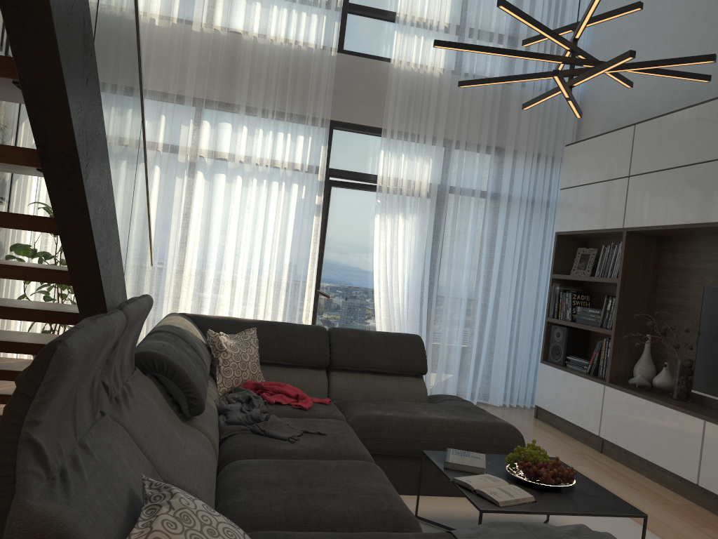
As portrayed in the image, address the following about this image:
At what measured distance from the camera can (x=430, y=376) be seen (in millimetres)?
5731

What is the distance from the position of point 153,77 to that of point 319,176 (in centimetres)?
159

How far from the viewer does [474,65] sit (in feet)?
18.9

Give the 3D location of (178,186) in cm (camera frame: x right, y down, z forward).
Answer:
(-152, -70, 524)

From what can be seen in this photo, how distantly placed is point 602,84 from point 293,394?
4.28 meters

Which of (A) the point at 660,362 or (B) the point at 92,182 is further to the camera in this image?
(A) the point at 660,362

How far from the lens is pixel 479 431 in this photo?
3338 millimetres

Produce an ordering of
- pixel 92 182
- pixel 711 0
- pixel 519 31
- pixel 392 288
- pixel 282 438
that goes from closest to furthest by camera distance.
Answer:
pixel 92 182 → pixel 282 438 → pixel 711 0 → pixel 392 288 → pixel 519 31

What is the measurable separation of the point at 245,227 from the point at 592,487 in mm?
3582

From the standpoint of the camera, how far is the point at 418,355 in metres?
4.04

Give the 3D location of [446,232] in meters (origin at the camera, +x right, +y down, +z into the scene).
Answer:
(0.82, -0.35, 5.85)

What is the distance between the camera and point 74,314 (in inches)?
95.8

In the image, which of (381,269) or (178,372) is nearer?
(178,372)

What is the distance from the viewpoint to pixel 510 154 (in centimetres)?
587

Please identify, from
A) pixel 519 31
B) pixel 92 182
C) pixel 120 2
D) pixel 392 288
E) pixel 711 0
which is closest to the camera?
pixel 92 182

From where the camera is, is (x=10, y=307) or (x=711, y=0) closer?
(x=10, y=307)

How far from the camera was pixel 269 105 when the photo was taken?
17.7 ft

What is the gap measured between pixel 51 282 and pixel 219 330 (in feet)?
5.53

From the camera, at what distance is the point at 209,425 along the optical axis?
2.53m

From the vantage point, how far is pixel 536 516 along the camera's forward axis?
3174 millimetres

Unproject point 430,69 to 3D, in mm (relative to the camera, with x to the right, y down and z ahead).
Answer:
(650, -1829, 5682)

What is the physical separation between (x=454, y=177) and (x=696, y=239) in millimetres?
2169

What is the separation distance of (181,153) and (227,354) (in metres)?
2.39
